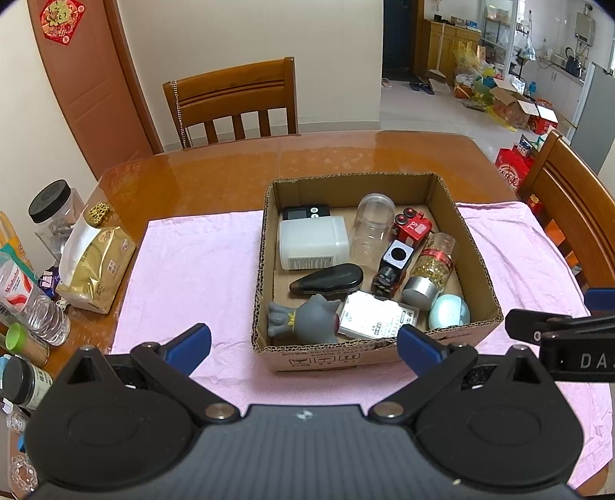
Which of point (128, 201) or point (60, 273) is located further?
point (128, 201)

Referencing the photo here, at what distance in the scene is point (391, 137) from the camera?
23.14 inches

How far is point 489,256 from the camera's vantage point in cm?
37.2

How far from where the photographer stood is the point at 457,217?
331 millimetres

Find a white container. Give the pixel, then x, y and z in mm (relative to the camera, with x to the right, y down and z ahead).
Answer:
(313, 242), at (12, -19, 338)

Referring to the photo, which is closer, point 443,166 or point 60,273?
point 60,273

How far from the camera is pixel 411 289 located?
0.291 m

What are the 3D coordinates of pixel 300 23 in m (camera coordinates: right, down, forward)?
(-0.022, -1.528, 1.405)

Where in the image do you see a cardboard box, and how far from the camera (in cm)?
(379,348), 25.0 cm

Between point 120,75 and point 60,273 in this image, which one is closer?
point 60,273

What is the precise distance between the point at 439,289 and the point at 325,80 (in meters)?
1.965

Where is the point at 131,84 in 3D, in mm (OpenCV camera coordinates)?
(-1249, -1259, 1512)

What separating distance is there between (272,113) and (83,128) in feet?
4.485

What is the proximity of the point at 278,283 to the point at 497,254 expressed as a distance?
0.337 metres

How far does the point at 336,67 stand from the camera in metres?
1.677

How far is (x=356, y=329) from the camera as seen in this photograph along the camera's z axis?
30.3 cm

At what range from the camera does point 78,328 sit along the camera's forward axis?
34.3 cm

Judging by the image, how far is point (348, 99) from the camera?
1891 millimetres

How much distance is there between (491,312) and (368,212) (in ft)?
0.635
